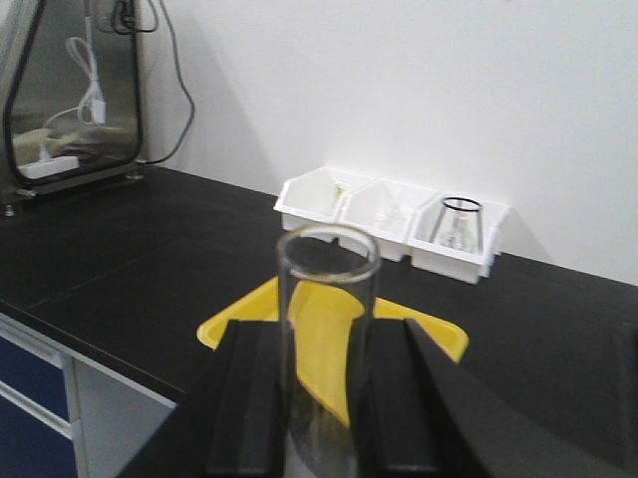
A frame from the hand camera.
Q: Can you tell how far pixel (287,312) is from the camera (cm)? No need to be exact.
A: 11 centimetres
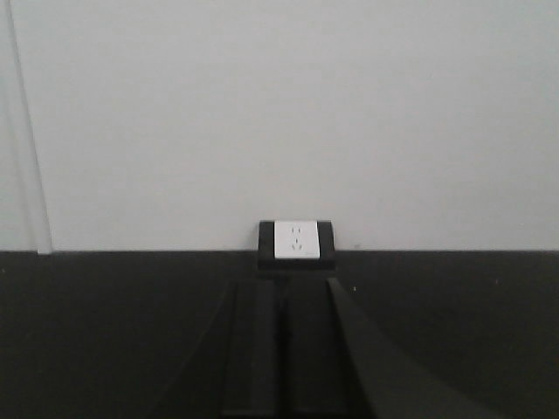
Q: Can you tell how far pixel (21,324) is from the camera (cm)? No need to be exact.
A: 65 centimetres
